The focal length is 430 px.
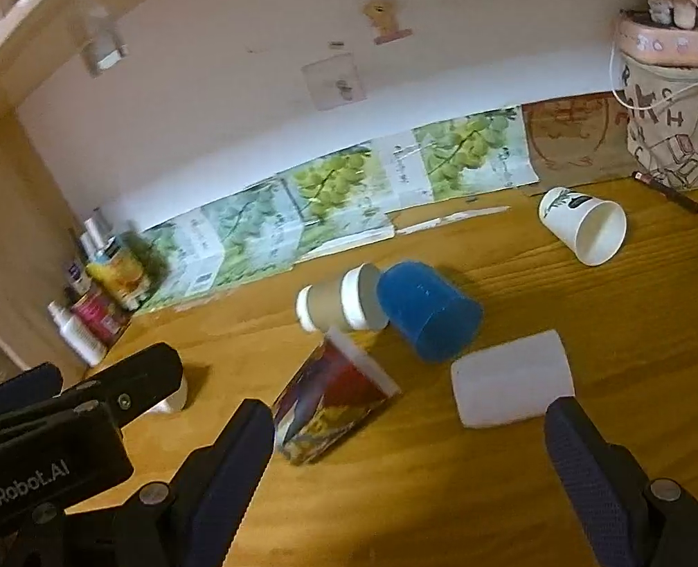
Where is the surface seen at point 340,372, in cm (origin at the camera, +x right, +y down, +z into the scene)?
(-0.8, 7.1, 34.1)

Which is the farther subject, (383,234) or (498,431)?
(383,234)

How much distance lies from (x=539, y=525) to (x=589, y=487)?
0.229m

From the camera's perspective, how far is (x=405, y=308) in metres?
0.400

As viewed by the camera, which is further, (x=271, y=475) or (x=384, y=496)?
(x=271, y=475)

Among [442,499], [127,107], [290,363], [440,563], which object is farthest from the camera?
[127,107]

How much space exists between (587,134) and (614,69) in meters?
0.112

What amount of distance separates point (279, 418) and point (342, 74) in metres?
0.436

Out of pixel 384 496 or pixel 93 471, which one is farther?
pixel 384 496

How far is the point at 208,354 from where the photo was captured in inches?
21.59

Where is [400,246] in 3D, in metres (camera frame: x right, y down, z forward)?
(0.067, -0.048, 0.557)

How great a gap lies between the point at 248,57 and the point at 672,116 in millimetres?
550

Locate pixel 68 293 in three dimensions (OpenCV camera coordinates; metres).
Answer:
(-0.481, 0.014, 0.614)

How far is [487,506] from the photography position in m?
0.277

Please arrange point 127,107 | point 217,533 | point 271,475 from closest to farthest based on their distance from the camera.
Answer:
point 217,533 → point 271,475 → point 127,107

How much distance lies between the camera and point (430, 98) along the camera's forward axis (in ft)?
1.765

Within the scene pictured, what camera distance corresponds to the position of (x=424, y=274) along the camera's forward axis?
1.378 feet

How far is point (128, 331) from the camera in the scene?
0.688 metres

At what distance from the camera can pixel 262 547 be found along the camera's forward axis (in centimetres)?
31.9

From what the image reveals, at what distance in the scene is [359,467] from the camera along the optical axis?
0.347 m

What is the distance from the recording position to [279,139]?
1.967 feet

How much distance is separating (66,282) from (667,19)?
998 mm

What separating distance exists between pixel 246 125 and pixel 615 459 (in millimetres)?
615
